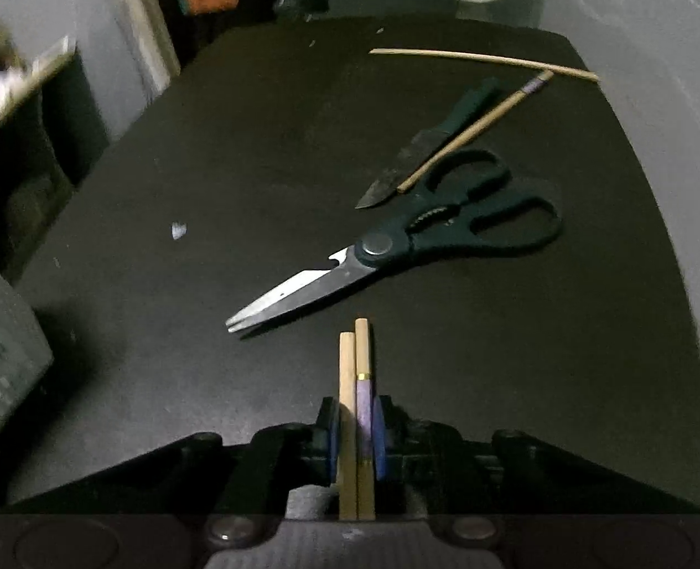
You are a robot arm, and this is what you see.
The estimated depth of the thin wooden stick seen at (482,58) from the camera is 0.370 metres.
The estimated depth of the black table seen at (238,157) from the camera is 0.307 metres.
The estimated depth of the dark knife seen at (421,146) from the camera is 0.283 metres.
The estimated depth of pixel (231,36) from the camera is 0.516 metres.
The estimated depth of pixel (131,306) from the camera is 0.232 metres.
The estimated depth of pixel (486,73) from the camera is 0.354 metres.
